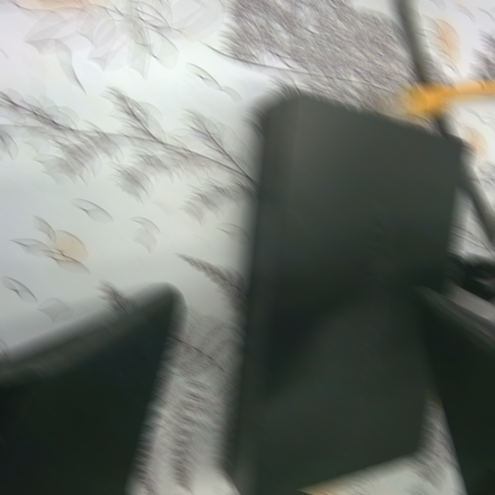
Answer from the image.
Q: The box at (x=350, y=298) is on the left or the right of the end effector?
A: right
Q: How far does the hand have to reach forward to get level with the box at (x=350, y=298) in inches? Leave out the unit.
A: 0.4
